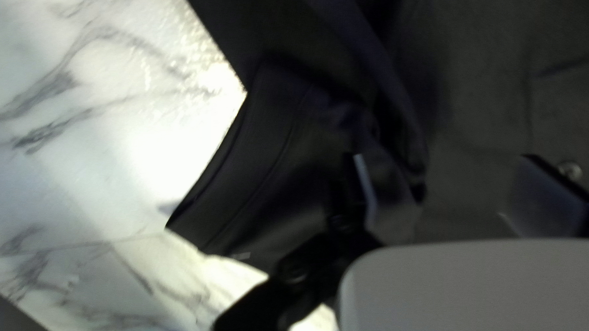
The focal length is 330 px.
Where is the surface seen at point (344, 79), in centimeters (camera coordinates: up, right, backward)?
(4.9, 2.5, -17.3)

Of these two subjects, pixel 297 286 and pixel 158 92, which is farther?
pixel 158 92

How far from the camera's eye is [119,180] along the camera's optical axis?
0.228 meters

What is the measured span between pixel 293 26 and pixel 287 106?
40 millimetres

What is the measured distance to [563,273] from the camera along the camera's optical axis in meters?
0.069

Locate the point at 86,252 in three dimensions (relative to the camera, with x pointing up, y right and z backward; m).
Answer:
(-0.067, -0.177, -0.281)

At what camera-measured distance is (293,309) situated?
3.53 inches

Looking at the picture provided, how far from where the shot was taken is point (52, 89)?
0.188 metres

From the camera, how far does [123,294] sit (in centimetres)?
31.7

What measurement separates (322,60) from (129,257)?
0.231 meters

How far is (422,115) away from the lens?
0.181 m

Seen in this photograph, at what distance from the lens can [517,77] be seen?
163 millimetres

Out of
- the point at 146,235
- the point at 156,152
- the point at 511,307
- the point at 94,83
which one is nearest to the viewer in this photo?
the point at 511,307

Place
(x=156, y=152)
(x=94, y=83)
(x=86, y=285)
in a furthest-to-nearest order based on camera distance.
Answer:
1. (x=86, y=285)
2. (x=156, y=152)
3. (x=94, y=83)

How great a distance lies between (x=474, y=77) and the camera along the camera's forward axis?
0.165 m

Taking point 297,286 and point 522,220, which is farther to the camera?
point 522,220

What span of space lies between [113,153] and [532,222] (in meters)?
0.229

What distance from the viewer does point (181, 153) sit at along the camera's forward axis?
21.0cm

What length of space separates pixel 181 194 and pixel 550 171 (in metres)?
0.207

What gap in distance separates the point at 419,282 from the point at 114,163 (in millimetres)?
211

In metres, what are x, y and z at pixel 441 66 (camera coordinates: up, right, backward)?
(0.053, 0.072, -0.164)

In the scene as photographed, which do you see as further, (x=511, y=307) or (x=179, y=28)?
(x=179, y=28)

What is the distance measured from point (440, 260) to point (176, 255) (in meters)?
0.245
